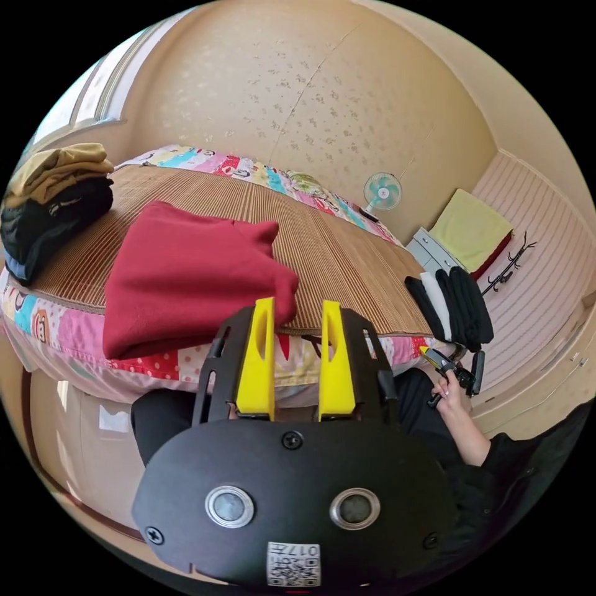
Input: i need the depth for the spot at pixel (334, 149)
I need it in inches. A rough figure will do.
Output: 64 in.
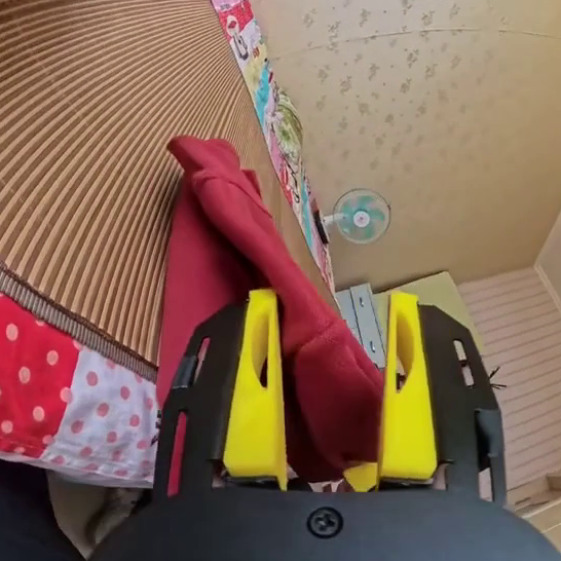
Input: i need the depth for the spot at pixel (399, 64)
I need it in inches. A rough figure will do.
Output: 67 in.
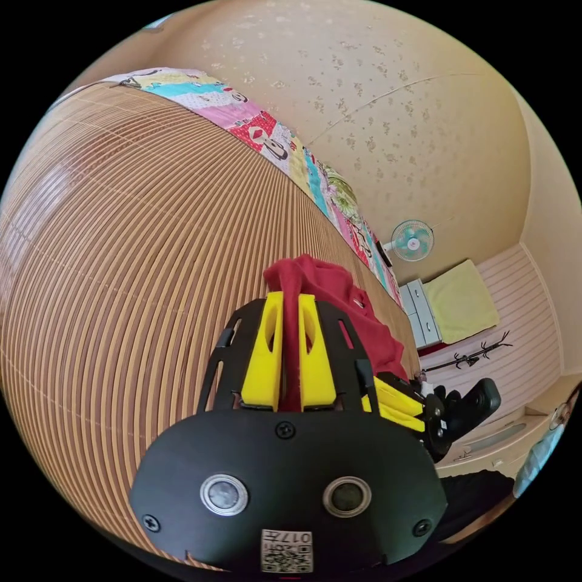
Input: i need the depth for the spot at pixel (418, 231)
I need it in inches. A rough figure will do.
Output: 58 in.
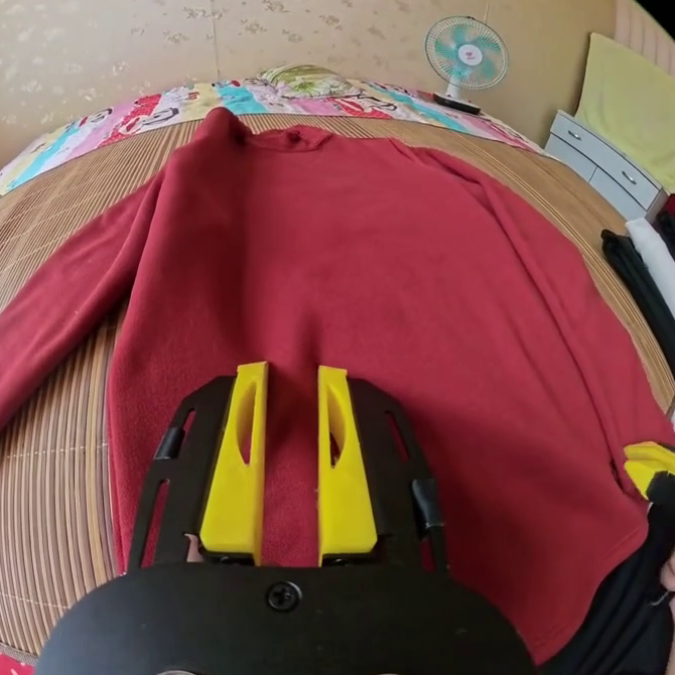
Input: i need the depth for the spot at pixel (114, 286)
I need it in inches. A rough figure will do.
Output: 9 in.
